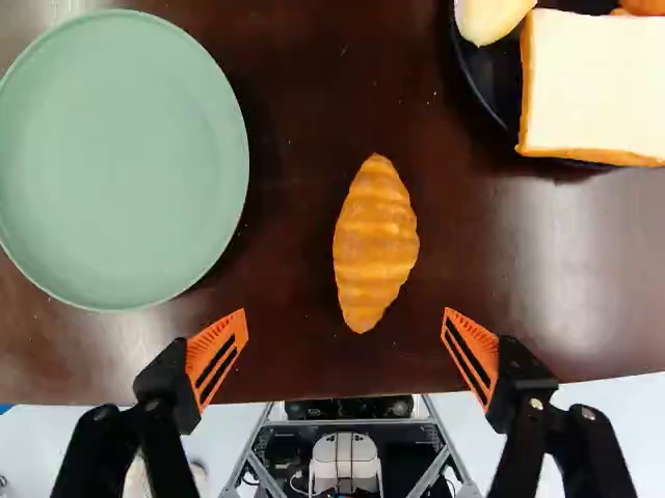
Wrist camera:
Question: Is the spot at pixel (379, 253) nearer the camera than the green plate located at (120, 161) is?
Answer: Yes

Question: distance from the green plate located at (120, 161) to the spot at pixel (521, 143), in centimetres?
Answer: 33.4

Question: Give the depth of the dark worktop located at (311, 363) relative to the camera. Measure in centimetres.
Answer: 23.5

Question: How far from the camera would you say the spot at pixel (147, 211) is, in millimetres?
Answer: 221

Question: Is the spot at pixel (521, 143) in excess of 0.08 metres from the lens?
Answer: Yes

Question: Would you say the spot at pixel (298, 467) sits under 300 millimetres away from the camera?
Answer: No

